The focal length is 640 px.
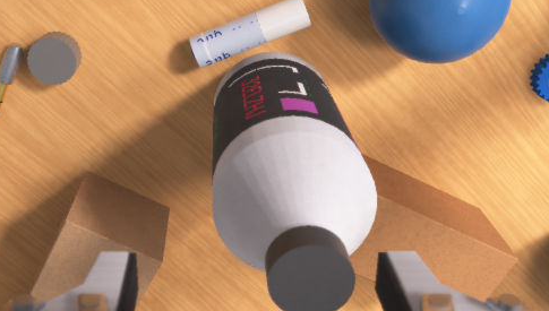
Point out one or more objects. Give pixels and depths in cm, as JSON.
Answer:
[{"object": "box", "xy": [432, 234], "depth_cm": 35.8}, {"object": "cap", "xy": [54, 58], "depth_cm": 34.2}, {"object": "battery", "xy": [250, 31], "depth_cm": 34.3}, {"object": "plug", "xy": [5, 80], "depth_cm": 35.0}, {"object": "bottle", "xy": [289, 182], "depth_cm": 24.5}]

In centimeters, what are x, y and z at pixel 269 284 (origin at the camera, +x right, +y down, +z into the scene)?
(-0.2, 4.4, 22.3)

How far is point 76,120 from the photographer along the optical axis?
37.4 cm

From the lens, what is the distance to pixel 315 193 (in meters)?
0.243

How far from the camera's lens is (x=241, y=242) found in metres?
0.256

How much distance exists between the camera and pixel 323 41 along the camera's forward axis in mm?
367

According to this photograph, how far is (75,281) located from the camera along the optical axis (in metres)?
0.348

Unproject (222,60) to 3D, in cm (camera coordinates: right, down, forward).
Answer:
(-3.0, -5.5, 36.7)

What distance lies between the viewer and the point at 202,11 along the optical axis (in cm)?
35.4

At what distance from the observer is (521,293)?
451mm

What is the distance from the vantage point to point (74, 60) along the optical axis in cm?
34.3
